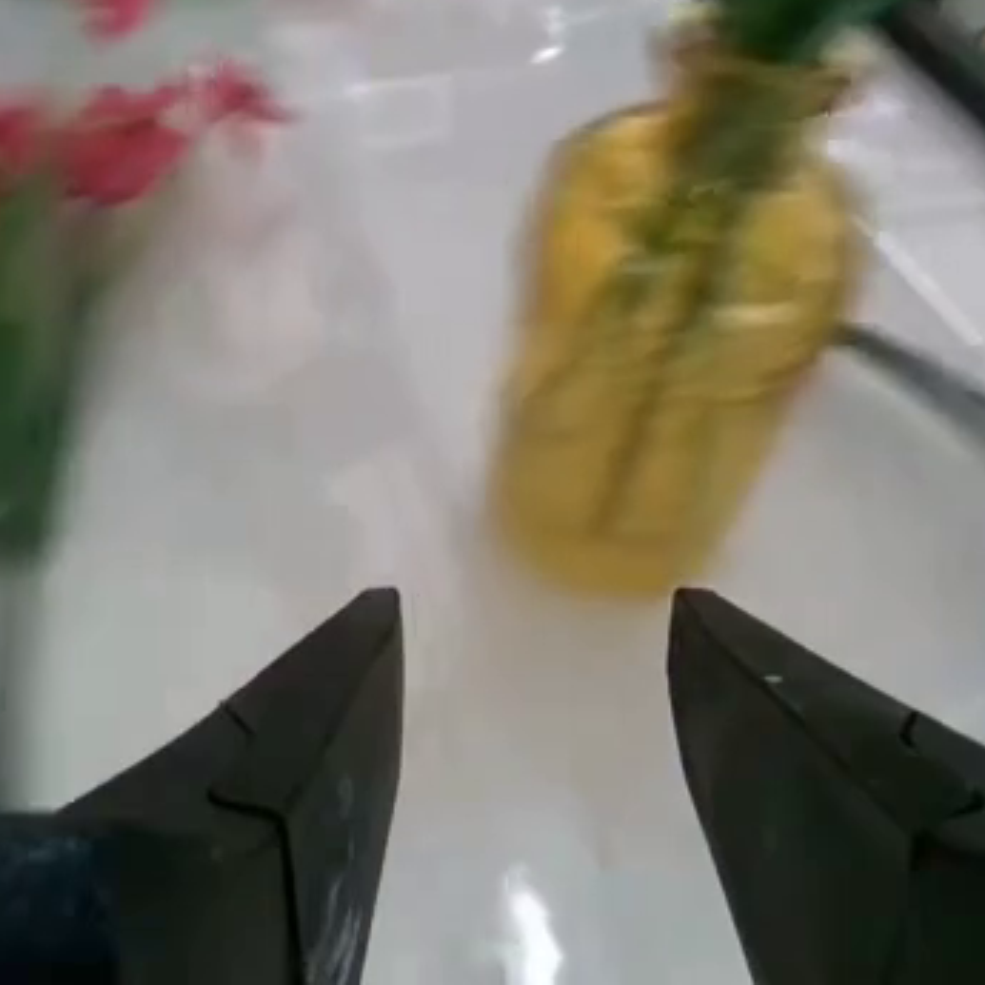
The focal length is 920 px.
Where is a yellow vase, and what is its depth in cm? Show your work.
Pixel: (658, 372)
Endpoints: (526, 303), (823, 346)
Apparent span = √((823 - 526)² + (346 - 303)²) = 300 px
Physical span ≈ 5.9 cm
Depth = focal length · physical span / apparent span = 920 · 5.9 / 300 = 18.1 cm
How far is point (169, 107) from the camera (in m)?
0.299
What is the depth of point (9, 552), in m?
0.220
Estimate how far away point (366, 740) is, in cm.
7.9
